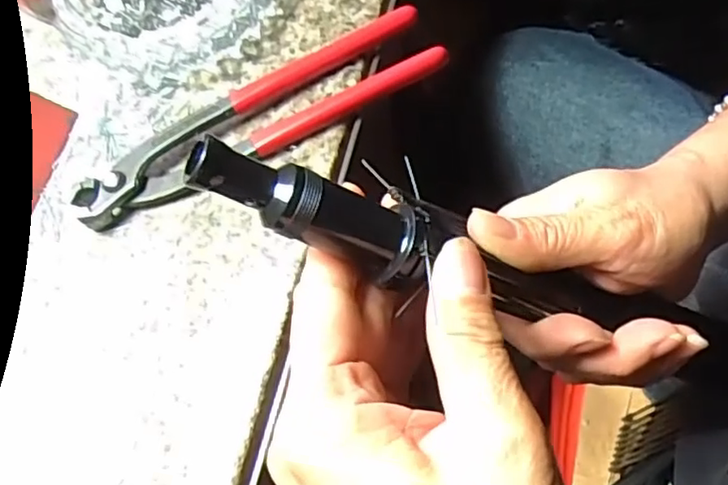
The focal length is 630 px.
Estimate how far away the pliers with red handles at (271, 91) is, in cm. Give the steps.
Edges: (83, 224), (436, 47)
Actual size ~ 20.1 cm
Size in the image = sqrt((436 - 83)**2 + (224 - 47)**2) = 395 px
Depth = focal length * actual size / size in the image = 630 * 20.1 / 395 = 32.1 cm
